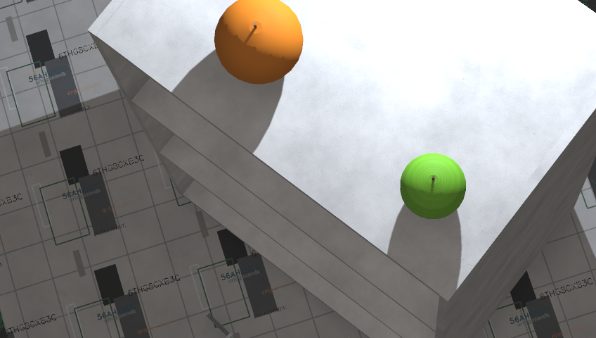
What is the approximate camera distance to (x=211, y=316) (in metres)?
2.457

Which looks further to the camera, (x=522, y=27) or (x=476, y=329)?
(x=476, y=329)

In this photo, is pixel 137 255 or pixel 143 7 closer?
pixel 143 7

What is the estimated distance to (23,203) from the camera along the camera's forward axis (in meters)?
2.514

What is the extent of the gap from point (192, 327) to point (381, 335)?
253 millimetres

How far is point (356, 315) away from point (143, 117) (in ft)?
1.611

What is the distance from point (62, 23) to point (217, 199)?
33.6cm

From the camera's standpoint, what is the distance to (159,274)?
2.481 metres

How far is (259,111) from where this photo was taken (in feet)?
5.804

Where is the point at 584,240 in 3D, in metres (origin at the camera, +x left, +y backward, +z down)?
(-0.380, -2.459, 0.095)

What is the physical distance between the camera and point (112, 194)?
98.83 inches

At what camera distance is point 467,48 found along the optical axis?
5.812ft

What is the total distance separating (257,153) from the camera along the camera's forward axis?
5.774ft

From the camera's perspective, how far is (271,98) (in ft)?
5.811

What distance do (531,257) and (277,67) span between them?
2.473 feet

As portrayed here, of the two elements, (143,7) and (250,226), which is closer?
(143,7)

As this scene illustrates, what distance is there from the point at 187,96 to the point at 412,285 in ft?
1.157

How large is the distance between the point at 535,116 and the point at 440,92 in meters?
0.093

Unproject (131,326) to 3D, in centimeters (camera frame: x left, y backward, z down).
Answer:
(22.1, -246.8, 20.9)

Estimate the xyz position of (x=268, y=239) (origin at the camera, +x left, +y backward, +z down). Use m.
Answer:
(0.039, -2.474, 0.094)

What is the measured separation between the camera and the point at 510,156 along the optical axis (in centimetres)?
174.5
